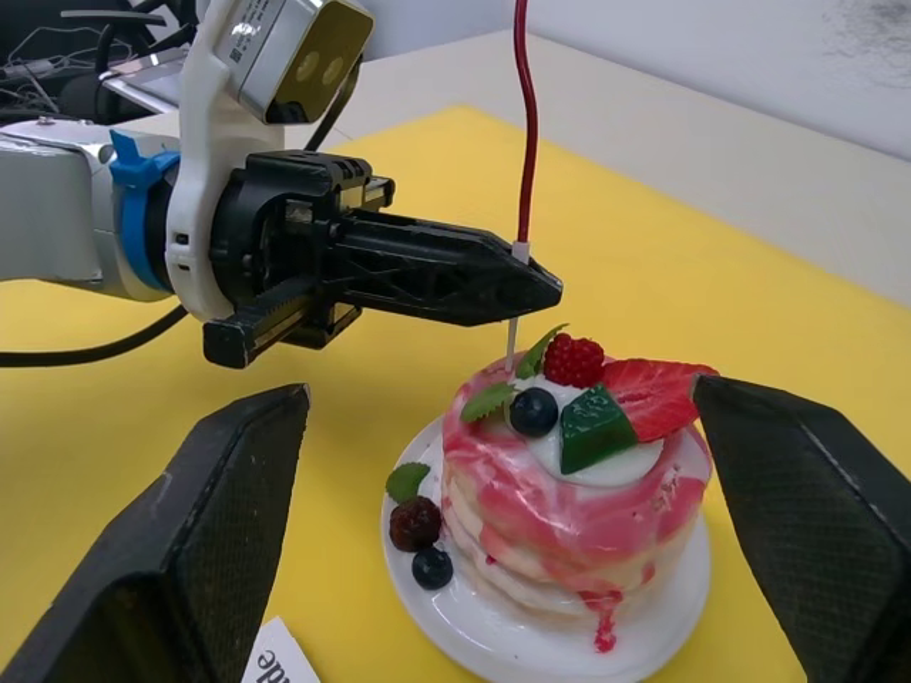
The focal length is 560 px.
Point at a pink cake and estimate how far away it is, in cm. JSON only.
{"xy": [577, 547], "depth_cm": 15.7}
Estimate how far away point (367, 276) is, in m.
0.171
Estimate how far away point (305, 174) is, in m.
0.167
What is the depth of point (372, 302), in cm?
17.5
